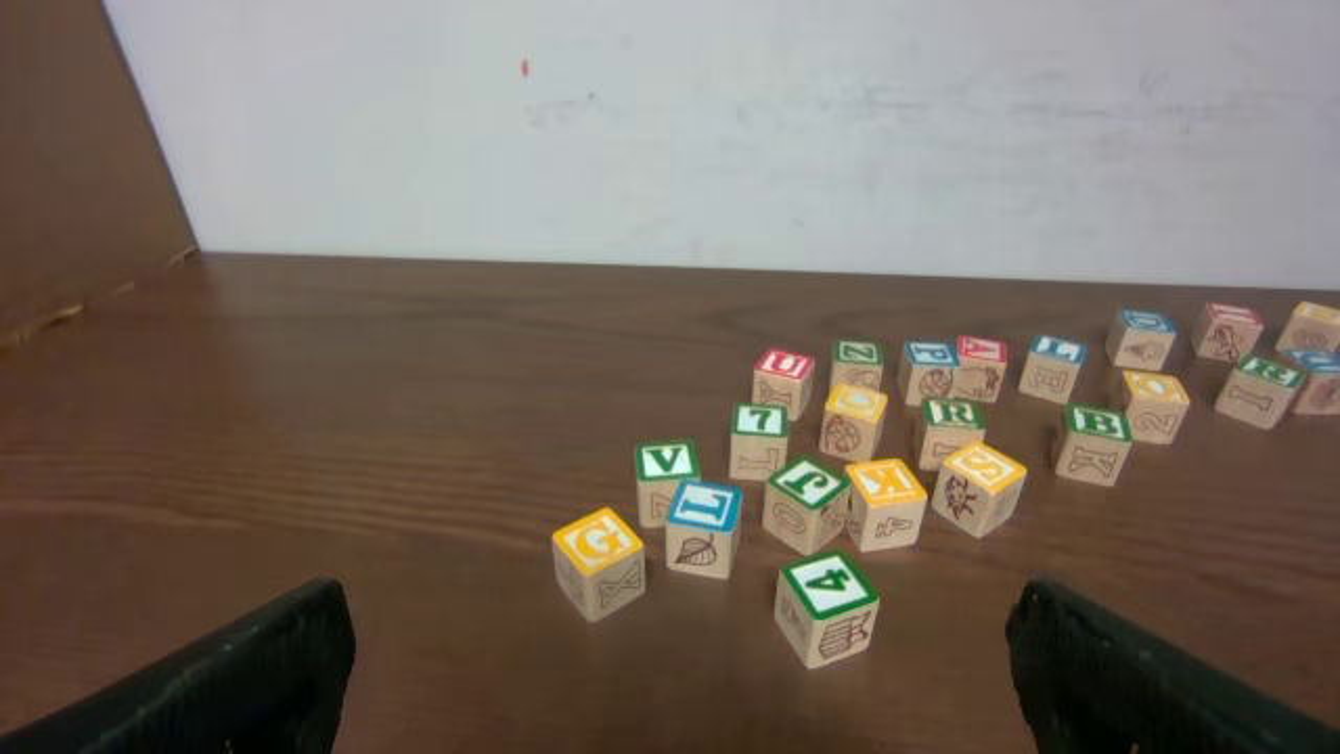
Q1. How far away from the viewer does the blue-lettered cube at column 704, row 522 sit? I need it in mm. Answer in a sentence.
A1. The camera is separated from the blue-lettered cube at column 704, row 522 by 299 mm.

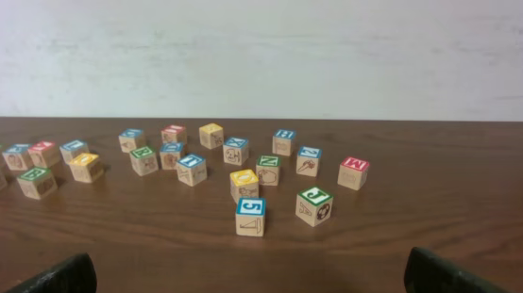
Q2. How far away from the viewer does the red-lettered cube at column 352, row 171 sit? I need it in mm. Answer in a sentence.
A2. The camera is separated from the red-lettered cube at column 352, row 171 by 399 mm.

